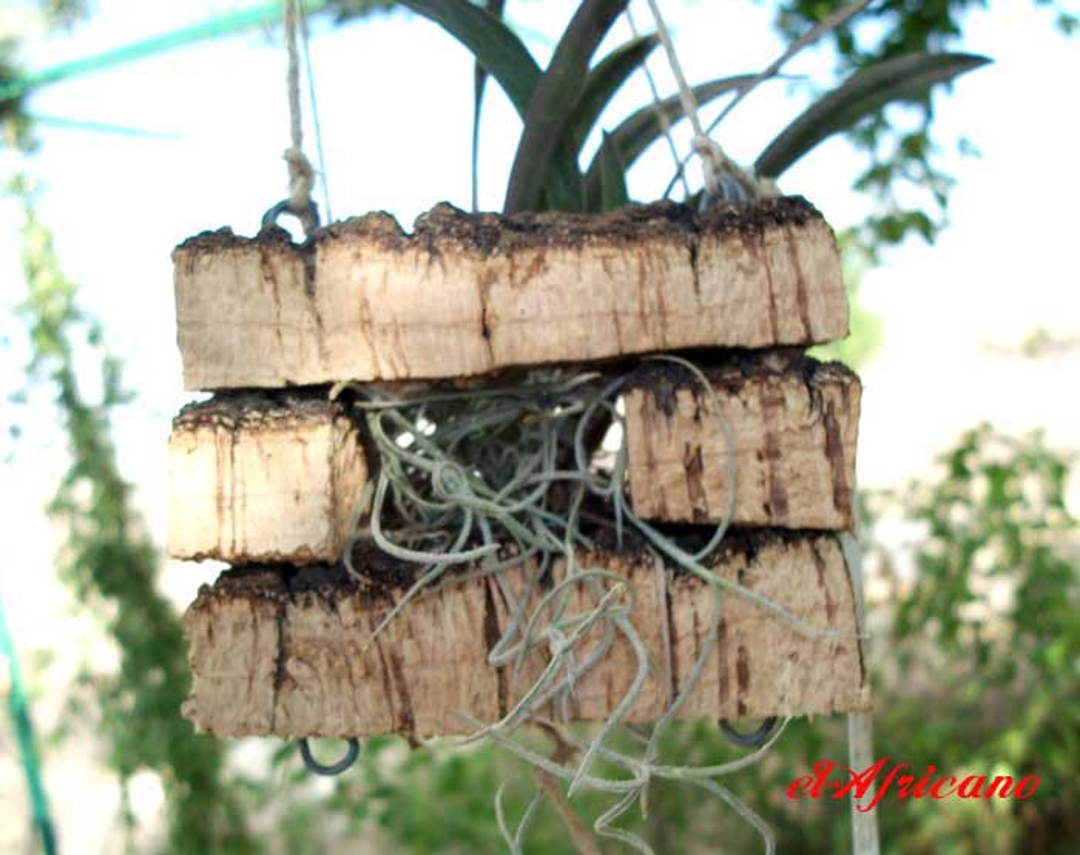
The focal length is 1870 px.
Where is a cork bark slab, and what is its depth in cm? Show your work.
Pixel: (457, 627)
Edges: (193, 664), (855, 631)
Size in pixels = √((855 − 193)² + (664 − 631)²) = 663 px
Actual size ≈ 16.8 cm
Depth = focal length × actual size / size in pixels = 1870 × 16.8 / 663 = 47.4 cm
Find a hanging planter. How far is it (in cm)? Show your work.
Pixel: (522, 358)
Edges: (176, 488), (849, 451)
Size in pixels = √((849 − 176)² + (488 − 451)²) = 674 px
Actual size ≈ 16.9 cm
Depth = focal length × actual size / size in pixels = 1870 × 16.9 / 674 = 46.9 cm
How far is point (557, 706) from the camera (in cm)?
47.2
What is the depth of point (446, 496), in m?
0.480
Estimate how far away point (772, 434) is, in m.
0.462
